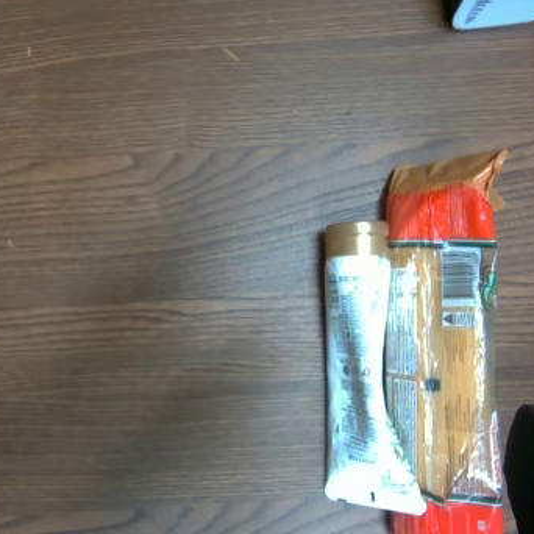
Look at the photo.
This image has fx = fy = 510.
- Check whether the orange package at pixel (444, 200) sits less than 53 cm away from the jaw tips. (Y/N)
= Y
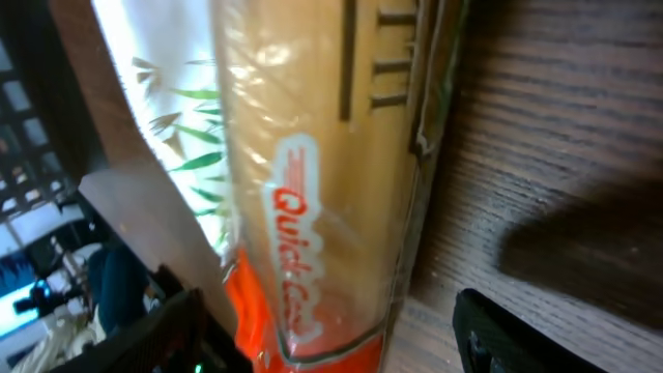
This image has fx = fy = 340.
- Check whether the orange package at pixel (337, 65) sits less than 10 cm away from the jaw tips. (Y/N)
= Y
